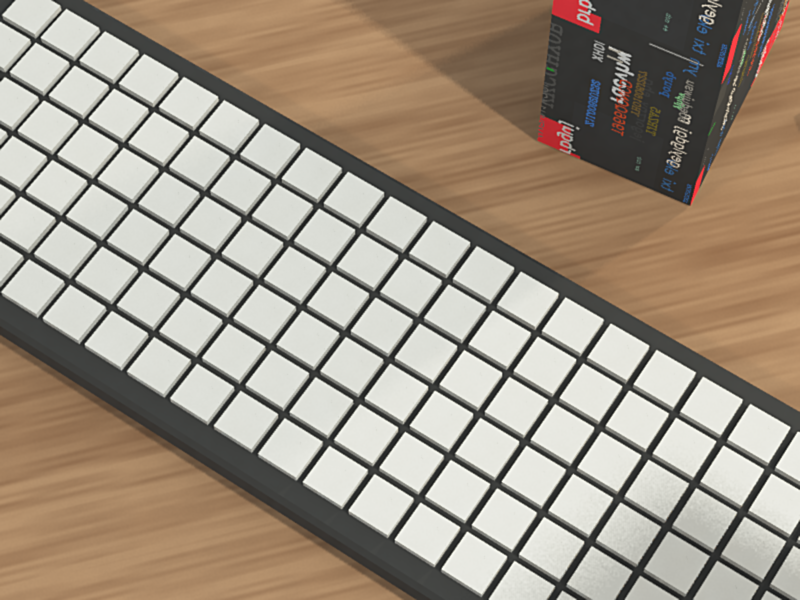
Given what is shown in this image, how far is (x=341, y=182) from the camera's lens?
0.74 meters

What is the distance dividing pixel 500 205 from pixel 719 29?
13.3 centimetres

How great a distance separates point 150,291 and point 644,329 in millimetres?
179

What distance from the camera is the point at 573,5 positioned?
0.69m

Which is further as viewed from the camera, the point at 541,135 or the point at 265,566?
the point at 541,135

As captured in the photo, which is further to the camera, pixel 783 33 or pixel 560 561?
pixel 783 33

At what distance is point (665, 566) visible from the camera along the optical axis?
67.7 centimetres

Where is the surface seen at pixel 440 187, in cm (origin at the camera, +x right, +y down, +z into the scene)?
(1.5, -4.3, 76.7)

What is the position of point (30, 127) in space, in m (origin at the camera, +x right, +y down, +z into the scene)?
(-0.139, -0.065, 0.757)

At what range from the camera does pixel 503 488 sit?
693mm

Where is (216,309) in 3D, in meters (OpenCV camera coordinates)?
(-0.066, 0.003, 0.723)

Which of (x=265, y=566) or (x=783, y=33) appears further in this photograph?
(x=783, y=33)

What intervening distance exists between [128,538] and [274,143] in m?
0.16

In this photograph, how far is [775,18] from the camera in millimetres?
763

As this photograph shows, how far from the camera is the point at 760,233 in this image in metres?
0.76

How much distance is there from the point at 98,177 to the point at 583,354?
193mm

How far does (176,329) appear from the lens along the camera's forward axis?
71.8 centimetres

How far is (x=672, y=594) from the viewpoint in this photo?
676 millimetres

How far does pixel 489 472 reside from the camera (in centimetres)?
69.3

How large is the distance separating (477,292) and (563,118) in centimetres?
7.9

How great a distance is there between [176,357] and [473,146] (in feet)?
0.49
